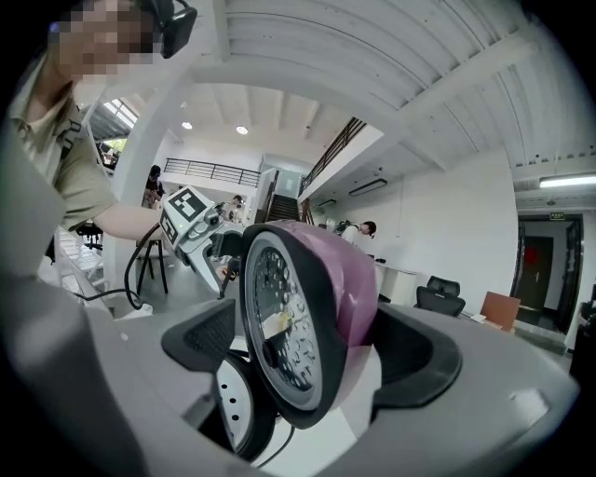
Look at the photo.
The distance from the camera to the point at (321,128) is 5.42m.
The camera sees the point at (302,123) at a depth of 5.53m.
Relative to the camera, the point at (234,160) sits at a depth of 6.12m.
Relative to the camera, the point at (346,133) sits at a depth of 2.69m.
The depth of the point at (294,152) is 6.59m.
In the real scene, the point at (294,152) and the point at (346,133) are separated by 4.57m, point to point.
